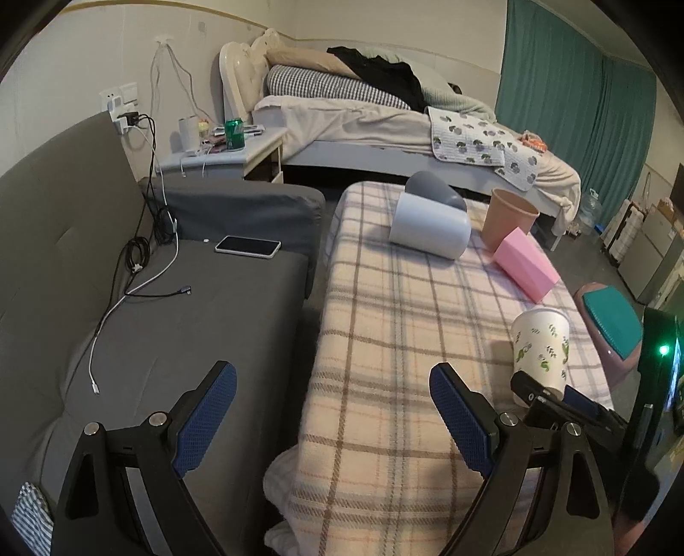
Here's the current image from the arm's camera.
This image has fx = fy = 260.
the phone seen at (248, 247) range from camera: 24.8 inches
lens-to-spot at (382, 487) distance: 5.9 inches
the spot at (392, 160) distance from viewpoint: 45.0 inches
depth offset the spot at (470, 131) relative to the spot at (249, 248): 14.7 inches
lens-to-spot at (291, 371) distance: 21.6 inches
